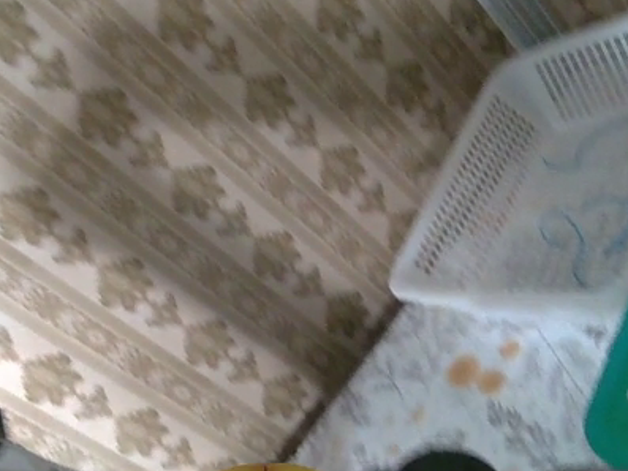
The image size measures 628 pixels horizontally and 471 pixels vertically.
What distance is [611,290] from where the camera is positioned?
47.3 cm

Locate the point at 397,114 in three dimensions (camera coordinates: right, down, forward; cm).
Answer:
(10.9, -15.9, 83.8)

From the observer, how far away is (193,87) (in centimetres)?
71.5

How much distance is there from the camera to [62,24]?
642 millimetres

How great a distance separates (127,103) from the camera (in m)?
0.685

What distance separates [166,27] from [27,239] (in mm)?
284

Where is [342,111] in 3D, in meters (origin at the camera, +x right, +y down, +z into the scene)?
(0.035, -0.158, 0.802)

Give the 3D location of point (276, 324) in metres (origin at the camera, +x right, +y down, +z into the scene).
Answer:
(-0.051, 0.118, 0.810)

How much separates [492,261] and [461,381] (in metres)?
0.151

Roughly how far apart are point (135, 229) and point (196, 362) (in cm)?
18.9

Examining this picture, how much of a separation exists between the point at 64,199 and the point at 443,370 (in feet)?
1.514

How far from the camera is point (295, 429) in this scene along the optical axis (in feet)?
2.785

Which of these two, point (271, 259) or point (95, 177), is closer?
point (95, 177)

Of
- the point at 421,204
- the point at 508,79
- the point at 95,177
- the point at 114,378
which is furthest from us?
the point at 421,204

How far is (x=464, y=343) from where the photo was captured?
689 mm

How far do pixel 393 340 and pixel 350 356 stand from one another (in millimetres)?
111

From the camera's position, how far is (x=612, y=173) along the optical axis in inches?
26.94

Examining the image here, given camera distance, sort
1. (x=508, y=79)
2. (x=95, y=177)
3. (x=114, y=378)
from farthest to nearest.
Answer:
(x=508, y=79)
(x=114, y=378)
(x=95, y=177)

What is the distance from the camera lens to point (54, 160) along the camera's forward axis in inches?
25.97

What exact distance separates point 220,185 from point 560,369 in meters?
0.420

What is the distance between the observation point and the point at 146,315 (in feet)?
2.403

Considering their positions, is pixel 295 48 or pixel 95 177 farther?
pixel 295 48

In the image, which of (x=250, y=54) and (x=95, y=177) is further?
(x=250, y=54)
